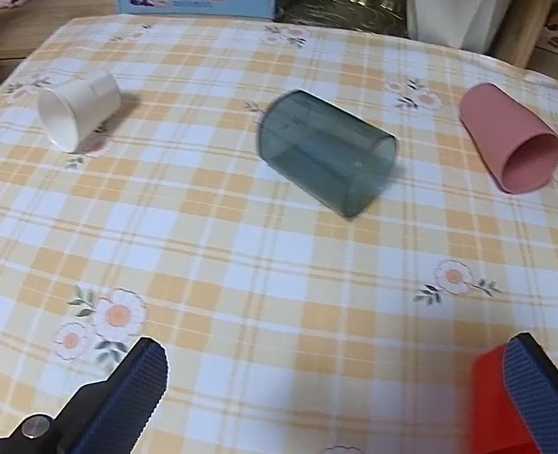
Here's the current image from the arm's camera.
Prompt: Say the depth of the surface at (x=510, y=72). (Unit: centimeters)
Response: About 47.2 cm.

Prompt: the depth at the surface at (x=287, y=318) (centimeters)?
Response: About 26.7 cm.

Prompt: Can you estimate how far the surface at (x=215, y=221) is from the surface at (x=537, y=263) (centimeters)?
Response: The distance is about 26.3 cm.

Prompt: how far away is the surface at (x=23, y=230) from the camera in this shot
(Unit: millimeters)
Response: It's about 301 mm away.

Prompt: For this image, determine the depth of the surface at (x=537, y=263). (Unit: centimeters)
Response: The surface at (x=537, y=263) sits about 29.7 cm away.

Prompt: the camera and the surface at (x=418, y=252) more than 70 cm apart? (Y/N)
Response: N

